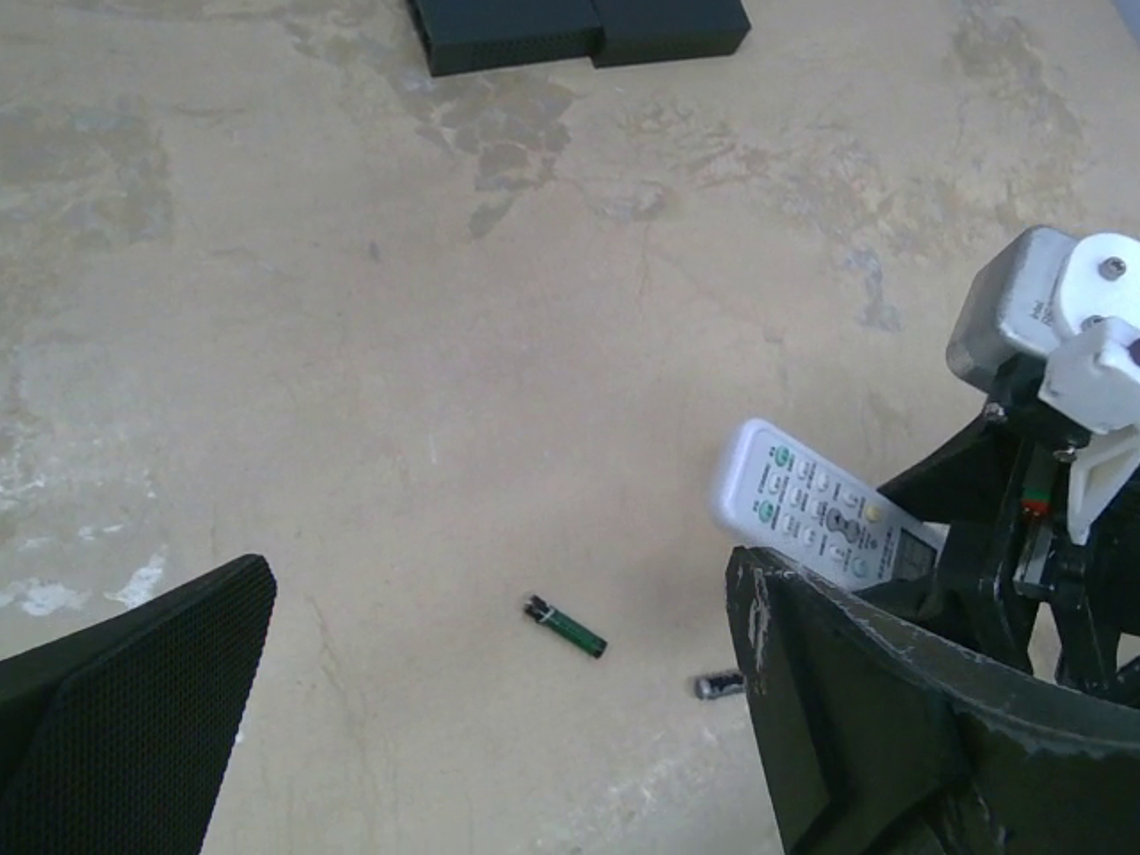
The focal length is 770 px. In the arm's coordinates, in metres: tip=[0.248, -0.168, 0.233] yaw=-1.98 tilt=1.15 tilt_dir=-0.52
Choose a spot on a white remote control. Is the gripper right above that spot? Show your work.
White remote control: pixel (791, 503)
Where the gripper would land: (414, 623)
Offset right in the image: about 0.141 m
Offset up in the image: about 0.045 m
Image right, in the arm's axes = (cos(yaw), sin(yaw)) = (cos(-1.98), sin(-1.98)) = (-0.398, -0.917)
Image up, in the arm's axes = (-sin(yaw), cos(yaw)) = (0.917, -0.398)
Move = offset right * image right + offset up * image up = 0.141 * (-0.398, -0.917) + 0.045 * (0.917, -0.398) = (-0.015, -0.147) m
New position = tip + move = (0.248, -0.168) + (-0.015, -0.147) = (0.233, -0.315) m
Length of the move = sqrt((-0.015)^2 + (-0.147)^2) = 0.148 m
Lined up (within 0.02 m)? 0.148 >= 0.02, so no
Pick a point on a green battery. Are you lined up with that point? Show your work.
Green battery: pixel (551, 618)
Where the gripper would land: (414, 623)
Offset right in the image: about 0.063 m
Offset up in the image: about 0.003 m
Image right, in the arm's axes = (cos(yaw), sin(yaw)) = (cos(-1.98), sin(-1.98)) = (-0.398, -0.917)
Image up, in the arm's axes = (-sin(yaw), cos(yaw)) = (0.917, -0.398)
Move = offset right * image right + offset up * image up = 0.063 * (-0.398, -0.917) + 0.003 * (0.917, -0.398) = (-0.022, -0.059) m
New position = tip + move = (0.248, -0.168) + (-0.022, -0.059) = (0.226, -0.227) m
Length of the move = sqrt((-0.022)^2 + (-0.059)^2) = 0.063 m
Lined up (within 0.02 m)? 0.063 >= 0.02, so no
